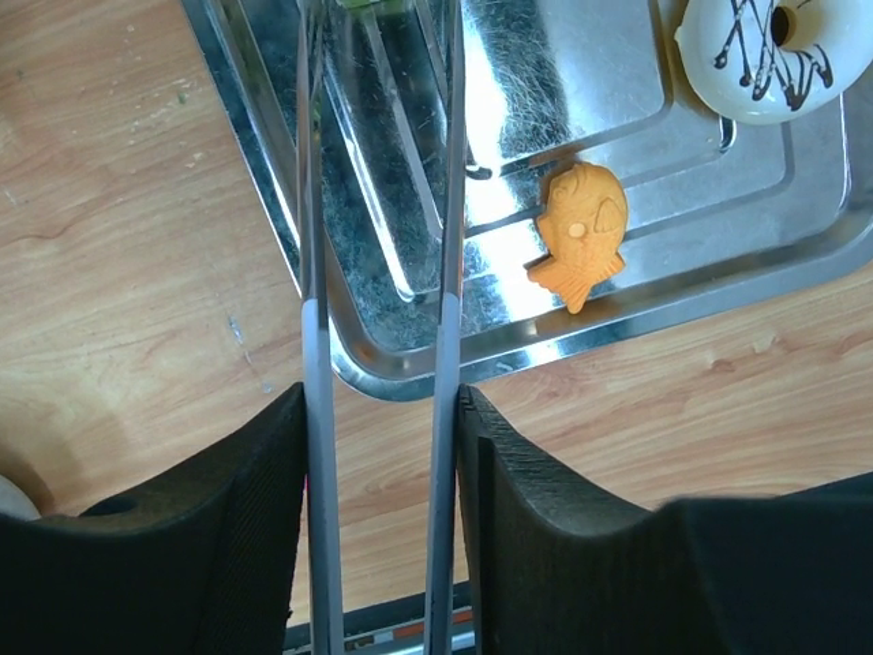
Pushing a blind up over this picture from the bottom, which disappears first: the white drizzled donut at (785, 36) or the orange fish pastry at (580, 232)?
Answer: the orange fish pastry
To shrink the gap between the white drizzled donut at (785, 36) and the orange fish pastry at (580, 232), which way in the picture should the white drizzled donut at (785, 36) be slid, left or right?
Answer: left
A bar sliding in from the left side of the image would reach which one last, the orange fish pastry at (580, 232) or the white drizzled donut at (785, 36)?
Answer: the white drizzled donut
If the photo were a map with north at the top, would the white drizzled donut at (785, 36) be south of the orange fish pastry at (580, 232)?
Answer: no
Which way should the gripper drift, right or left, to steer clear of the steel tray at (682, 307)?
Answer: left
